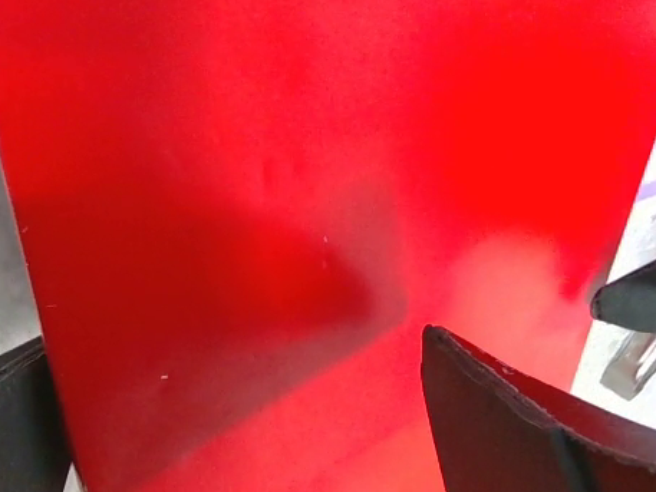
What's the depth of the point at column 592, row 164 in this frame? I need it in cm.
18 centimeters.
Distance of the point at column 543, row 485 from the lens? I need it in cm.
8 centimeters.
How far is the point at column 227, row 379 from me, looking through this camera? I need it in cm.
13 centimeters.
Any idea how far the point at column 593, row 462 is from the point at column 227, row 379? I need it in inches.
3 inches.
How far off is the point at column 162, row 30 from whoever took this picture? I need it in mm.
89 millimeters.
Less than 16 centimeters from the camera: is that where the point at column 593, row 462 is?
Yes.
